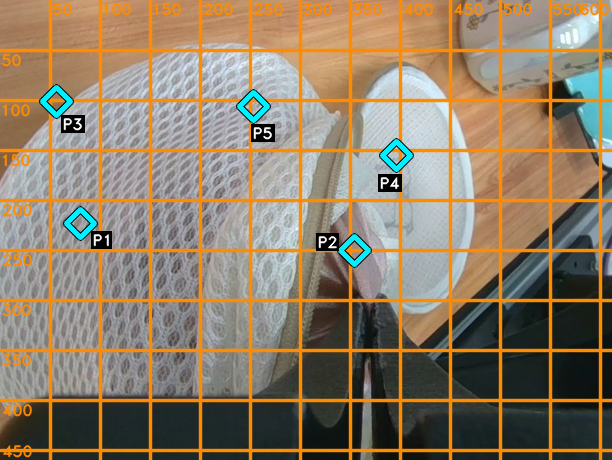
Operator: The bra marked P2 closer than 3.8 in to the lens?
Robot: No.
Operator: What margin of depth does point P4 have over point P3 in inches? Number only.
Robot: 4.3
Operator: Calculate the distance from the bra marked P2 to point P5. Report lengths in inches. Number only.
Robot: 2.0
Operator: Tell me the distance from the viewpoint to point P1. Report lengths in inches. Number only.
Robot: 5.8
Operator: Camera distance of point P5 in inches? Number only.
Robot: 5.9
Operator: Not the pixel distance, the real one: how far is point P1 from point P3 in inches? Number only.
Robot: 3.9
